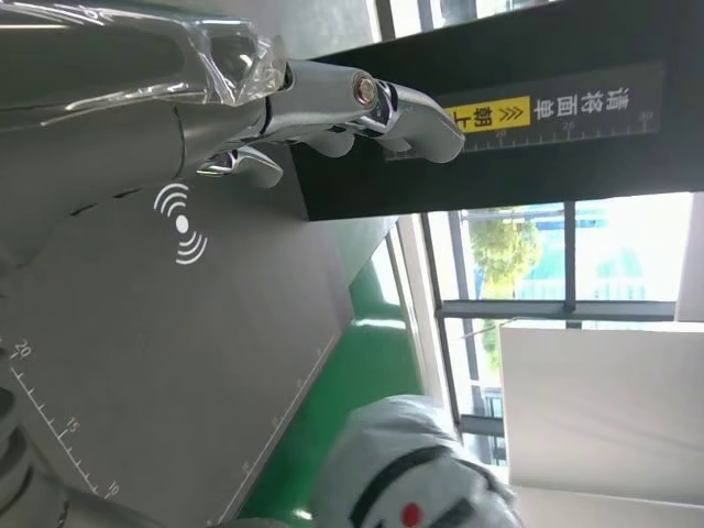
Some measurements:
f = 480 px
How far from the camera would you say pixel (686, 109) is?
About 31.2 cm from the camera.
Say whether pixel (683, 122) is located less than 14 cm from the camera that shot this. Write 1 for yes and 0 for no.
0
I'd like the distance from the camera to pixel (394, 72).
I'd say 37.5 cm.
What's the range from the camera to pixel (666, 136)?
32.3 cm.
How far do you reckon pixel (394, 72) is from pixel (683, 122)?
My estimate is 20.1 cm.
